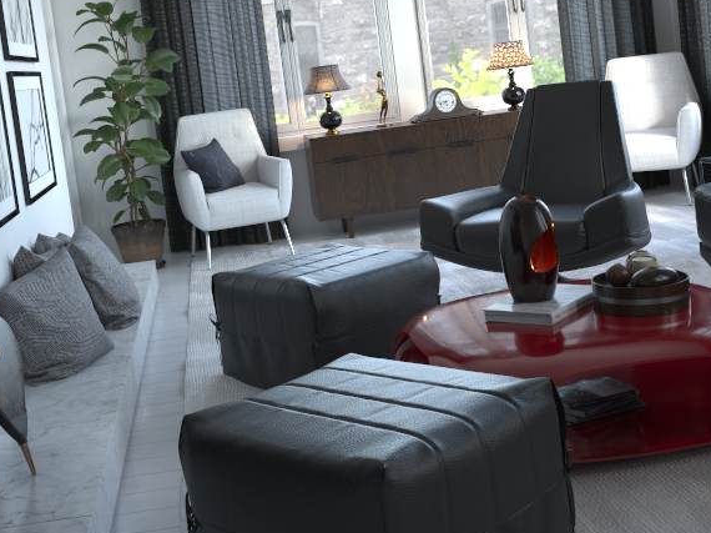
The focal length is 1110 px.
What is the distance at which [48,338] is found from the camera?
346cm

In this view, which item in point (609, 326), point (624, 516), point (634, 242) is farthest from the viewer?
point (634, 242)

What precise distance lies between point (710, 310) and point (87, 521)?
5.28ft

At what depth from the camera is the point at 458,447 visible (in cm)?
202

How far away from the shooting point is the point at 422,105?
22.3 ft

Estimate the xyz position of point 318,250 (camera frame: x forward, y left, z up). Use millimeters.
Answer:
(3997, 133, 59)

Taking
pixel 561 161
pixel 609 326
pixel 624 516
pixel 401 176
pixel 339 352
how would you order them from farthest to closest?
pixel 401 176, pixel 561 161, pixel 339 352, pixel 609 326, pixel 624 516

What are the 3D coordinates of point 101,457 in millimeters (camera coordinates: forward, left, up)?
(2726, 624, -469)

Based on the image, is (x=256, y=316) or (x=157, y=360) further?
(x=157, y=360)

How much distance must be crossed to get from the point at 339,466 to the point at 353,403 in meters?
0.28

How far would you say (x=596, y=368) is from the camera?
2637 mm

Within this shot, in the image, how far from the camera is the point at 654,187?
6.92 metres

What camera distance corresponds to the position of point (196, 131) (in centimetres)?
633

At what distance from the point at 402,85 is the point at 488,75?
0.54 meters

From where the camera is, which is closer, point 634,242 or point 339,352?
point 339,352

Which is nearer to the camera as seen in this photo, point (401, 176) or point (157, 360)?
point (157, 360)

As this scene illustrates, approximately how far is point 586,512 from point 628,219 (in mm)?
1688

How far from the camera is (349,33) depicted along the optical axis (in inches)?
263

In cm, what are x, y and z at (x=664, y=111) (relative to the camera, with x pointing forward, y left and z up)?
(661, -180, 91)

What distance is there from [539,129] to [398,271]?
1.37m

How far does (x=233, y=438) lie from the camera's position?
2133 millimetres

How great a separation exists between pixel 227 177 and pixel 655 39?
279 centimetres

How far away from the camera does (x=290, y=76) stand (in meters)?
6.66
